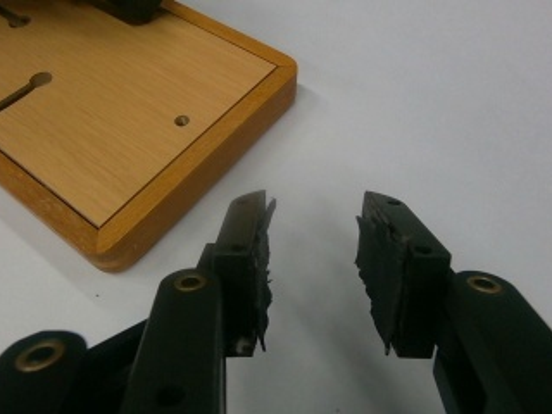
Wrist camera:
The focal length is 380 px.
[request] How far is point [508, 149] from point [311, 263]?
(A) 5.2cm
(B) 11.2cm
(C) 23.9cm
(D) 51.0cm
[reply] B
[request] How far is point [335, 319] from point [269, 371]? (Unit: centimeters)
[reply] 2.9cm.
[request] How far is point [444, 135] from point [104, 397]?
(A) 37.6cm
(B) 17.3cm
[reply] B
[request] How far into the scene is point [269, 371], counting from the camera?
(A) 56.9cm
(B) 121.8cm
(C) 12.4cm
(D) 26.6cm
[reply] C
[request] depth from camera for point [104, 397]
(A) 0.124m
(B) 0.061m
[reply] B
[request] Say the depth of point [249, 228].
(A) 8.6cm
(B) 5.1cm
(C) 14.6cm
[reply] A
